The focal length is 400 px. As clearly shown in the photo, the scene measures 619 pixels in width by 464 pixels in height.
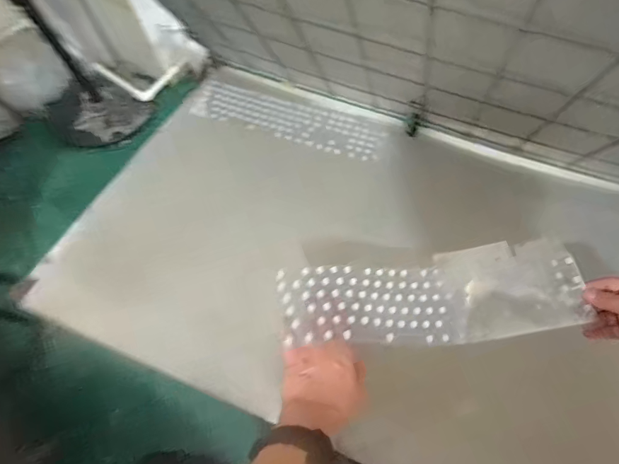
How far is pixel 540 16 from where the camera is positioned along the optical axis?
13.96 inches

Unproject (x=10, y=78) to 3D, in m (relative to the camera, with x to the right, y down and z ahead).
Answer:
(-0.999, -0.518, 1.431)

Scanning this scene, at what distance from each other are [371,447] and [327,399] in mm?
180

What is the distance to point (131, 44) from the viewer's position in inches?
57.27

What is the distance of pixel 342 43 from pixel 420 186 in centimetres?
32.7

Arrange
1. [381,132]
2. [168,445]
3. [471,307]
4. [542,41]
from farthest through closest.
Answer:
[168,445] → [381,132] → [471,307] → [542,41]

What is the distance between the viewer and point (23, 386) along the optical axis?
1313mm

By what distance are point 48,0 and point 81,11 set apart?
0.10 m

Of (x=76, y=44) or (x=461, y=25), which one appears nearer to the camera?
(x=461, y=25)

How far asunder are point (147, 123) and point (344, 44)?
113.9cm

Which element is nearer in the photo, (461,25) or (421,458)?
(461,25)

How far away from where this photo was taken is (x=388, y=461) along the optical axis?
0.53 meters

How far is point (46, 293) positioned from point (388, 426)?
55.4cm

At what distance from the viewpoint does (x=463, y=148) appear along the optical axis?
2.515 ft

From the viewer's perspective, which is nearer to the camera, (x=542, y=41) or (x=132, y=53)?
(x=542, y=41)

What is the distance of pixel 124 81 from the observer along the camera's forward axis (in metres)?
1.44

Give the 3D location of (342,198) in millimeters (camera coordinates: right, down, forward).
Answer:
(66, -65, 772)

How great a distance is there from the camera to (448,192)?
767 millimetres

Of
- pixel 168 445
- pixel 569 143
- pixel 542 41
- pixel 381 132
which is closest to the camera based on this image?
pixel 542 41

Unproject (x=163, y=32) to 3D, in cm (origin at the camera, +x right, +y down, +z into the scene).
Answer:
(-47.4, -65.6, 135.3)

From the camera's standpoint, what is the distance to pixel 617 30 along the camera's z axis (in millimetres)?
332

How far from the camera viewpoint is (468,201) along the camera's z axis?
748 millimetres

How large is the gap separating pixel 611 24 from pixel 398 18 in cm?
22.0
